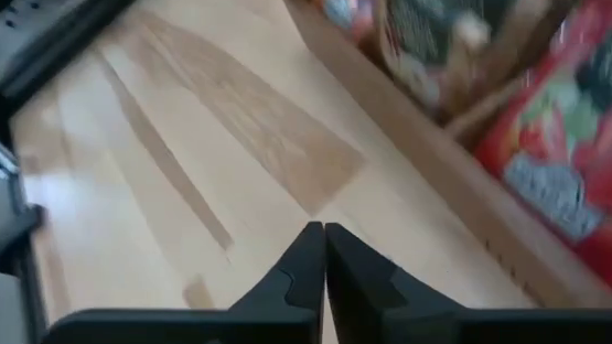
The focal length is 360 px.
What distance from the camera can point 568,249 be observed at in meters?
0.109

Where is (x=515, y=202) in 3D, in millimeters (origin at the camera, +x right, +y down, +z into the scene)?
(70, 10, 122)

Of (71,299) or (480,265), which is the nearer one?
(480,265)

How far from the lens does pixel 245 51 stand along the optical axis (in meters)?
0.301

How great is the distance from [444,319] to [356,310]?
34 millimetres

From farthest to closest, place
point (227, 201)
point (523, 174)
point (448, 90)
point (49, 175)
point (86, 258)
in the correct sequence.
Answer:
point (49, 175), point (86, 258), point (227, 201), point (448, 90), point (523, 174)

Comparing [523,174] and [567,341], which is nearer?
[567,341]

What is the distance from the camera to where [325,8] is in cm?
22.1

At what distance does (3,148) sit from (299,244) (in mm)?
432

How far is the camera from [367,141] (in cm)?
21.2

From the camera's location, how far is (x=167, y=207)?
24.9 cm

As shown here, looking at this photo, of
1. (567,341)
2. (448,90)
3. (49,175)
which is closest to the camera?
(567,341)

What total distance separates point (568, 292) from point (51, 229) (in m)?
0.345

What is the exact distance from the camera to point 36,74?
0.426 metres

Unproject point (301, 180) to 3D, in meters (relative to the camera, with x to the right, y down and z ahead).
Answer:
(-0.003, 0.005, 0.217)

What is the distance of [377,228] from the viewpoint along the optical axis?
0.606 ft

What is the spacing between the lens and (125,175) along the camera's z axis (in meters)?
0.286

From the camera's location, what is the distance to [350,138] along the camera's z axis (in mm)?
218

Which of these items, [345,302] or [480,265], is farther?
[480,265]

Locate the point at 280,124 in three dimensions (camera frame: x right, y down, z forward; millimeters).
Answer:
(-18, -33, 245)

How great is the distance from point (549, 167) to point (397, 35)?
0.090 m

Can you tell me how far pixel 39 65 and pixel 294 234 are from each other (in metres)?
0.434

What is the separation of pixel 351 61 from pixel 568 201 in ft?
0.374
